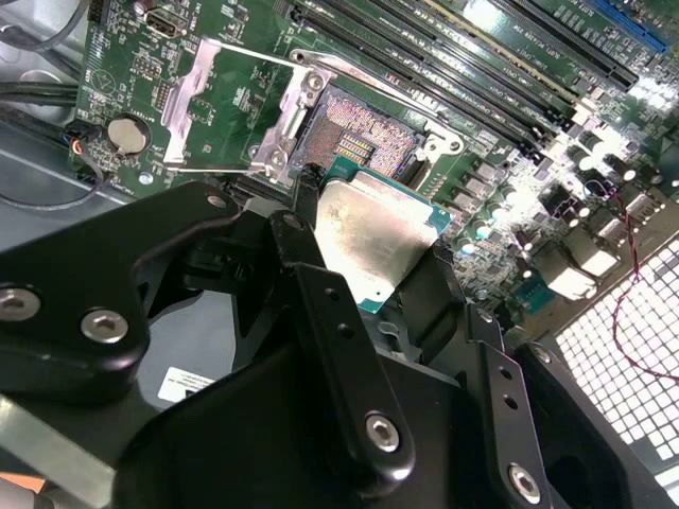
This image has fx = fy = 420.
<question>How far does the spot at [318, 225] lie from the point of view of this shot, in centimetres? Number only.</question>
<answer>14.2</answer>
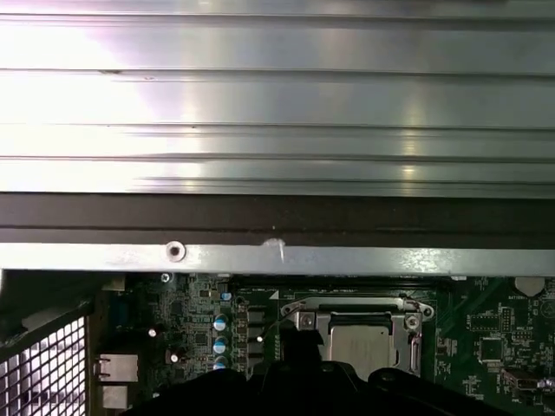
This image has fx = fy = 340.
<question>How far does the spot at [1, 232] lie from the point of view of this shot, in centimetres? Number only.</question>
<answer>8.1</answer>
